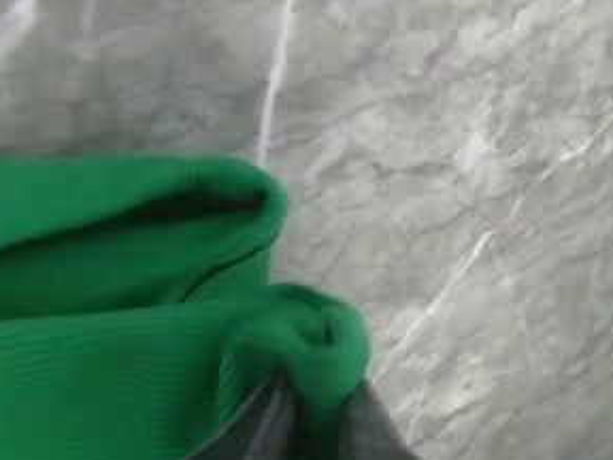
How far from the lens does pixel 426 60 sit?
226mm

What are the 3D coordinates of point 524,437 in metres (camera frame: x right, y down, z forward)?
(0.082, 0.077, 0.302)

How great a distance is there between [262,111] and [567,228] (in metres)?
0.124

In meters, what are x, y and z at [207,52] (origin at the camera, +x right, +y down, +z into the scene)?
(-0.022, -0.040, 0.194)

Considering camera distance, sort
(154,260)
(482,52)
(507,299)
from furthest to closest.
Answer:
(507,299), (482,52), (154,260)

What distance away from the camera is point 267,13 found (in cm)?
19.8

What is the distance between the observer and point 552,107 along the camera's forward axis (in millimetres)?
255

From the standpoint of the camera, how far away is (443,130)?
9.29 inches

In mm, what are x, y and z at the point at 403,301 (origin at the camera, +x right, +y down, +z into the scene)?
(29, 22, 249)

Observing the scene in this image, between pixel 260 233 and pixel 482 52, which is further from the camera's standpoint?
pixel 482 52

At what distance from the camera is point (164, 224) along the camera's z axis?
190 mm

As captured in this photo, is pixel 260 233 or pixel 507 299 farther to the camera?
pixel 507 299

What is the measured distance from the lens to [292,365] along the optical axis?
0.458 feet

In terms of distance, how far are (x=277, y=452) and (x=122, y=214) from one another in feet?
0.284

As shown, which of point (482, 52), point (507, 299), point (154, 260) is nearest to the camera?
point (154, 260)

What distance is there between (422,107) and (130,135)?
82 millimetres

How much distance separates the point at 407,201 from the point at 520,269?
57mm

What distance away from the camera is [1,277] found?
0.581ft

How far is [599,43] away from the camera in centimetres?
25.7

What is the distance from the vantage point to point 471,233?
25.5cm

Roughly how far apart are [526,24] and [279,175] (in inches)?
3.41

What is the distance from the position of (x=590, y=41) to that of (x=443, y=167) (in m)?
0.063
